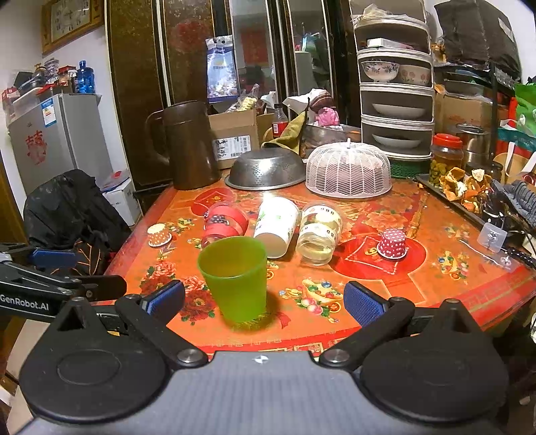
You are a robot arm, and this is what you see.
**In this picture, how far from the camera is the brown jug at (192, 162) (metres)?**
0.692 m.

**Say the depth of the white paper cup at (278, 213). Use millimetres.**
377 mm.

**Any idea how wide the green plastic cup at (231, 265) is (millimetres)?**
64 mm.

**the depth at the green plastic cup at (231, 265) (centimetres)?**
28.8 cm.

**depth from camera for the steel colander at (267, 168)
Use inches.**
25.7 in.

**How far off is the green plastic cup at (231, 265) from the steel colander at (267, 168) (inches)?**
16.4 in.

